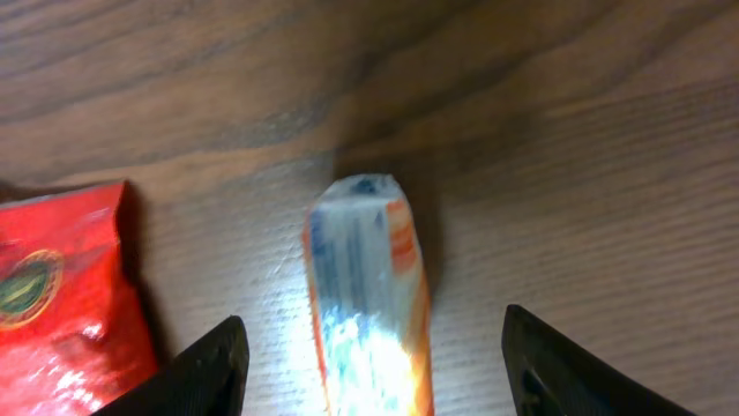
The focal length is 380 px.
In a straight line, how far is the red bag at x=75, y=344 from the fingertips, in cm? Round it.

Roughly 11cm.

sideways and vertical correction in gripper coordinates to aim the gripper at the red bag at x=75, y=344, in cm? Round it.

10cm to the left / 3cm down.

